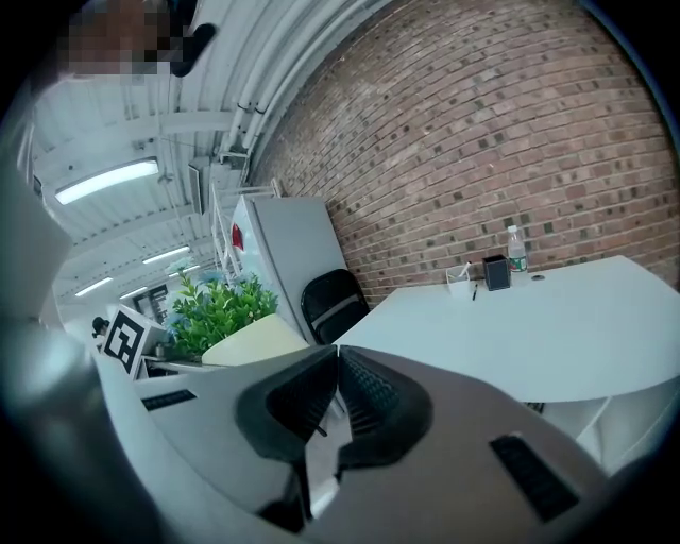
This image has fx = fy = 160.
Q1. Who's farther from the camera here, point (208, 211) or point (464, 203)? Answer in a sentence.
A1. I'd go with point (208, 211).

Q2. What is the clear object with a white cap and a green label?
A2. It is a plastic bottle.

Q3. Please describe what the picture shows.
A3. The picture shows a wide-angle view past a gripper's dark jaws towards a white table against a brick wall, with a black chair, a leafy plant and ceiling lights also in view.

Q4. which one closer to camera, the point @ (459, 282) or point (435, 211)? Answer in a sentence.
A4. The point @ (459, 282) is nearer.

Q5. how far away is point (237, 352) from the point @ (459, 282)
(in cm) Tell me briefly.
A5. About 74.3 cm, straight-line.

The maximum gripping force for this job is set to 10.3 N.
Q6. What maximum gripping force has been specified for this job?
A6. The maximum gripping force specified is 10.3 N.

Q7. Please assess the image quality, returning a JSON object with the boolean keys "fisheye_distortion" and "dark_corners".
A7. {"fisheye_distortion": true, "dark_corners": true}

